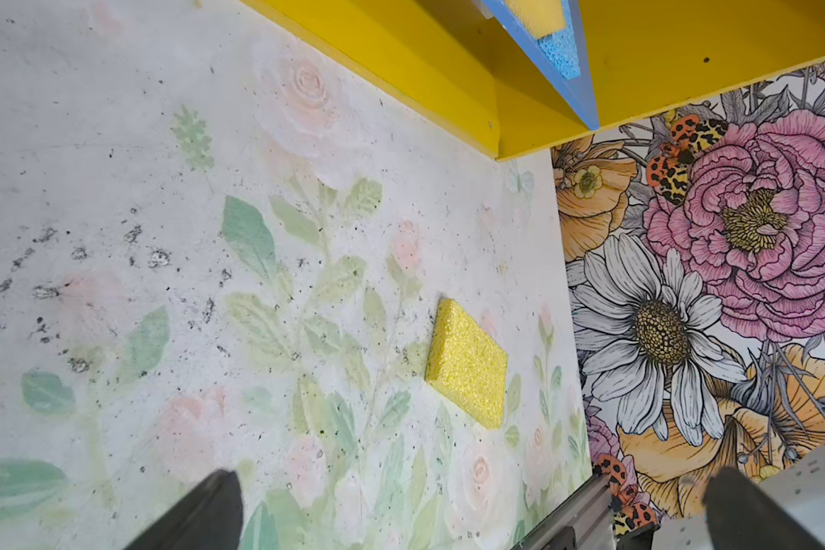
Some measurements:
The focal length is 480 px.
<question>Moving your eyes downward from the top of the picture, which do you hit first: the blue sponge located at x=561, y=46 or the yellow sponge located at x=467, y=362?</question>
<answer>The blue sponge.</answer>
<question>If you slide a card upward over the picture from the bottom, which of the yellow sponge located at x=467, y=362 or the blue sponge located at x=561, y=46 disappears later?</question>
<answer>The blue sponge.</answer>
